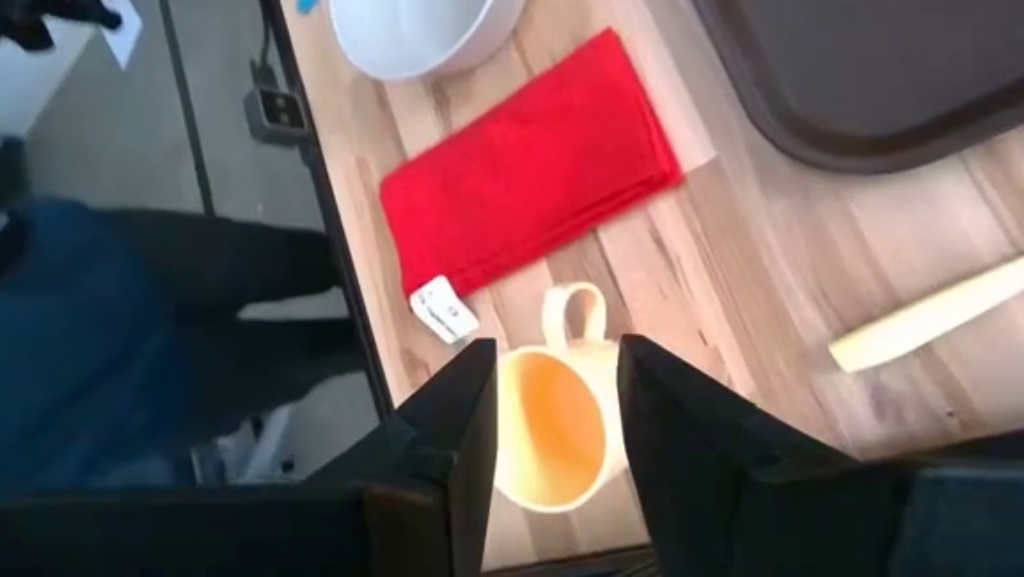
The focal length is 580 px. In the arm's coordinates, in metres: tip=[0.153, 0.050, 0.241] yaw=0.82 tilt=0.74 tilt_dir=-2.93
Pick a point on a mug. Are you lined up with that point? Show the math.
Mug: pixel (552, 419)
Spot straight below the gripper: (802, 310)
Error right in the picture ≈ -0.113 m
Error up in the picture ≈ -0.062 m
Picture right, in the arm's axes = (cos(yaw), sin(yaw)) = (cos(0.82), sin(0.82)) = (0.682, 0.731)
Picture up, in the arm's axes = (-sin(yaw), cos(yaw)) = (-0.731, 0.682)
Move = error right × picture right + error up × picture up = -0.113 × (0.682, 0.731) + (-0.062) × (-0.731, 0.682) = (-0.032, -0.125) m
New position = tip + move = (0.153, 0.050) + (-0.032, -0.125) = (0.121, -0.075) m
Distance to move = √((-0.032)² + (-0.125)²) = 0.129 m
Lined up (within 0.02 m)? 0.129 ≥ 0.02, so no
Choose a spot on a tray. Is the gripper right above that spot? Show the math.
Tray: pixel (881, 47)
Spot straight below the gripper: (802, 310)
Error right in the picture ≈ 0.039 m
Error up in the picture ≈ 0.138 m
Picture right, in the arm's axes = (cos(yaw), sin(yaw)) = (cos(0.82), sin(0.82)) = (0.682, 0.731)
Picture up, in the arm's axes = (-sin(yaw), cos(yaw)) = (-0.731, 0.682)
Move = error right × picture right + error up × picture up = 0.039 × (0.682, 0.731) + 0.138 × (-0.731, 0.682) = (-0.074, 0.123) m
New position = tip + move = (0.153, 0.050) + (-0.074, 0.123) = (0.079, 0.173) m
Distance to move = √((-0.074)² + 0.123²) = 0.144 m
Lined up (within 0.02 m)? 0.144 ≥ 0.02, so no
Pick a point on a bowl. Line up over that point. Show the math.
Bowl: pixel (421, 2)
Spot straight below the gripper: (802, 310)
Error right in the picture ≈ -0.270 m
Error up in the picture ≈ 0.242 m
Picture right, in the arm's axes = (cos(yaw), sin(yaw)) = (cos(0.82), sin(0.82)) = (0.682, 0.731)
Picture up, in the arm's axes = (-sin(yaw), cos(yaw)) = (-0.731, 0.682)
Move = error right × picture right + error up × picture up = -0.270 × (0.682, 0.731) + 0.242 × (-0.731, 0.682) = (-0.361, -0.032) m
New position = tip + move = (0.153, 0.050) + (-0.361, -0.032) = (-0.208, 0.018) m
Distance to move = √((-0.361)² + (-0.032)²) = 0.362 m
Lined up already (within 0.02 m)? 0.362 ≥ 0.02, so no
